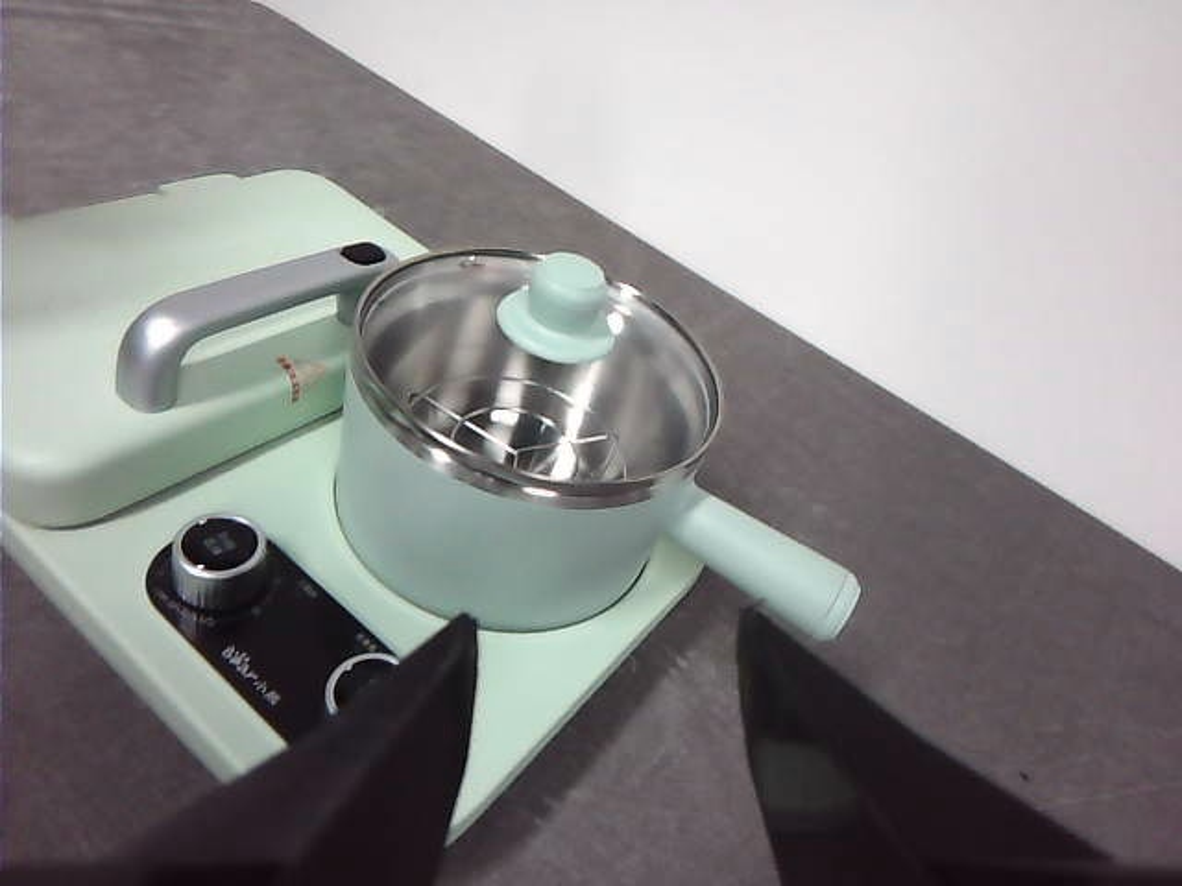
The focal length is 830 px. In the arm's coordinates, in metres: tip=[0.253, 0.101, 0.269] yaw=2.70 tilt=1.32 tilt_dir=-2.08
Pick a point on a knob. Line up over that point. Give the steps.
Knob: pixel (564, 303)
Spot straight below the gripper: below the picture
Error right in the picture ≈ -0.002 m
Error up in the picture ≈ 0.213 m
Picture right, in the arm's axes = (cos(yaw), sin(yaw)) = (cos(2.70), sin(2.70)) = (-0.904, 0.427)
Picture up, in the arm's axes = (-sin(yaw), cos(yaw)) = (-0.427, -0.904)
Move = error right × picture right + error up × picture up = -0.002 × (-0.904, 0.427) + 0.213 × (-0.427, -0.904) = (-0.089, -0.193) m
New position = tip + move = (0.253, 0.101) + (-0.089, -0.193) = (0.164, -0.092) m
Distance to move = √((-0.089)² + (-0.193)²) = 0.213 m
Lined up before moving (within 0.02 m)? 0.213 ≥ 0.02, so no
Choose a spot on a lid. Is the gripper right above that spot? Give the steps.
Lid: pixel (536, 381)
Spot straight below the gripper: below the picture
Error right in the picture ≈ -0.001 m
Error up in the picture ≈ 0.264 m
Picture right, in the arm's axes = (cos(yaw), sin(yaw)) = (cos(2.70), sin(2.70)) = (-0.904, 0.427)
Picture up, in the arm's axes = (-sin(yaw), cos(yaw)) = (-0.427, -0.904)
Move = error right × picture right + error up × picture up = -0.001 × (-0.904, 0.427) + 0.264 × (-0.427, -0.904) = (-0.112, -0.239) m
New position = tip + move = (0.253, 0.101) + (-0.112, -0.239) = (0.141, -0.138) m
Distance to move = √((-0.112)² + (-0.239)²) = 0.264 m
Lined up (within 0.02 m)? 0.264 ≥ 0.02, so no
